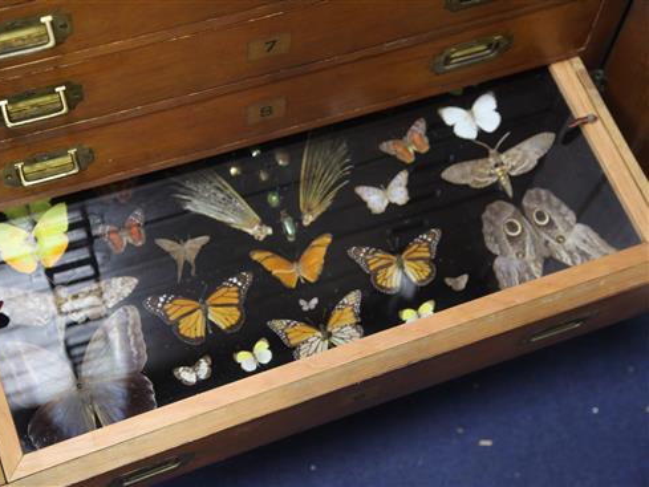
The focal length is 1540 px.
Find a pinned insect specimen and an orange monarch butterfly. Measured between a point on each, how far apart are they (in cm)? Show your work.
Pinned insect specimen: pixel (82, 389), depth ~ 141.4 cm
Orange monarch butterfly: pixel (203, 311), depth ~ 145.9 cm
Offset across the image ~ 12.9 cm
Depth offset = 145.9 - 141.4 = 4.5 cm
Straight-line distance = sqrt(offset across the image**2 + depth offset**2) = sqrt(12.9**2 + 4.5**2) = 13.7 cm
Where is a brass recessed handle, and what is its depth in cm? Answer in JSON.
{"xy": [17, 37], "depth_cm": 130.1}
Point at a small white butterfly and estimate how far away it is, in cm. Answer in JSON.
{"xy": [473, 117], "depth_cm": 157.2}
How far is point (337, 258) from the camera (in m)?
1.493
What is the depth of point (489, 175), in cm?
154.0
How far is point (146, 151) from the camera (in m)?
1.487
